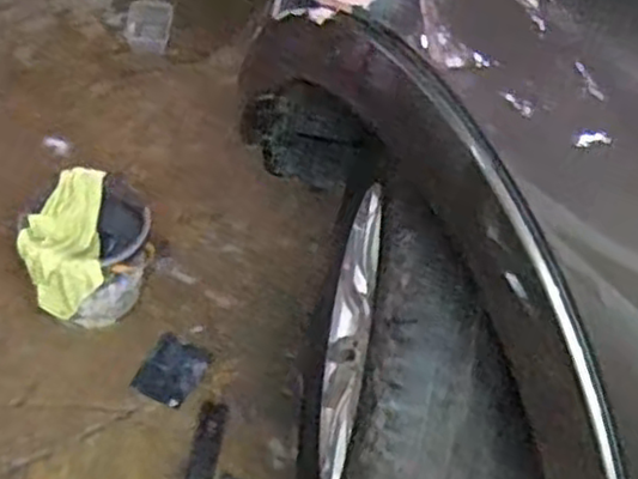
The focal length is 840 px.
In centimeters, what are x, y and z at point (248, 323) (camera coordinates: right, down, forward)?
(-14.6, 17.5, 175.3)

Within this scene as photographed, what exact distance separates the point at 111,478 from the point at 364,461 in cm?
71.7

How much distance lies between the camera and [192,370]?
1.685 metres

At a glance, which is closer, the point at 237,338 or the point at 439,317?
the point at 439,317

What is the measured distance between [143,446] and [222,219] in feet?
1.950

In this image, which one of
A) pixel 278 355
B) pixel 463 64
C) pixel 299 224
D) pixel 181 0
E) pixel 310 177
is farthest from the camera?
pixel 181 0

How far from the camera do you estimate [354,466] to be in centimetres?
104.1

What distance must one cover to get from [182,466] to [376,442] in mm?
697

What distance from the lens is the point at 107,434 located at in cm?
159.7

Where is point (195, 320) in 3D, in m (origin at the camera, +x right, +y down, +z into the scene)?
(-0.257, 0.168, 1.764)

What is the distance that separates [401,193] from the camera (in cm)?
104.7

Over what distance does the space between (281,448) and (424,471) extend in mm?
655

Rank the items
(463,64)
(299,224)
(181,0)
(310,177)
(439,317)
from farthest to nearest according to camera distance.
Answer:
(181,0)
(299,224)
(310,177)
(463,64)
(439,317)

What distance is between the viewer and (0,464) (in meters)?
1.535

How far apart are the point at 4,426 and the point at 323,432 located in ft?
1.977

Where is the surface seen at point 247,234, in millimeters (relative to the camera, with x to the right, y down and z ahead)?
(-170, -13, 1999)

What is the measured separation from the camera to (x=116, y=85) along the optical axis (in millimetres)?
2307

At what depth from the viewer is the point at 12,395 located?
63.54 inches

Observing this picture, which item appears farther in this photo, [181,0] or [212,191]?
[181,0]

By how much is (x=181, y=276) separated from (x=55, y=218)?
0.443m

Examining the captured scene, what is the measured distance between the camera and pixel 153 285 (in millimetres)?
1856

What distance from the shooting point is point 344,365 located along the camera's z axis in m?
1.464

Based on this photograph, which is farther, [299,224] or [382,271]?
[299,224]
